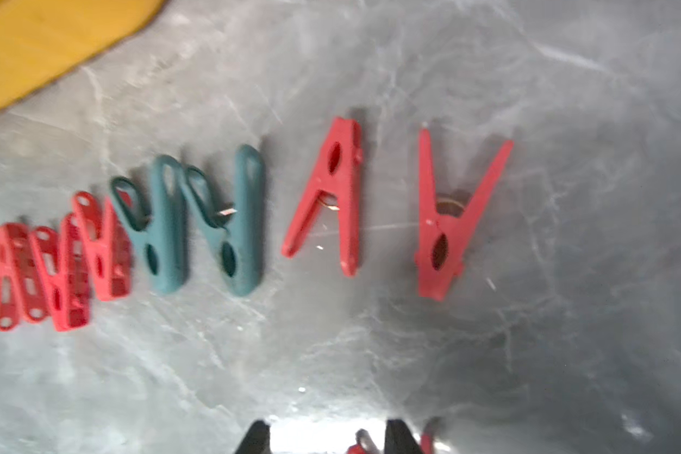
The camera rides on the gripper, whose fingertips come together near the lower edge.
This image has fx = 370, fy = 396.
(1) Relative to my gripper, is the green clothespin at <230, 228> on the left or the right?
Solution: Left.
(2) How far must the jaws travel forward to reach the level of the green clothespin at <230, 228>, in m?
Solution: Approx. 0.069m.
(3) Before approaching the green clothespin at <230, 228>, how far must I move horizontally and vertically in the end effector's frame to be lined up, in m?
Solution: Left 0.035m / up 0.024m.
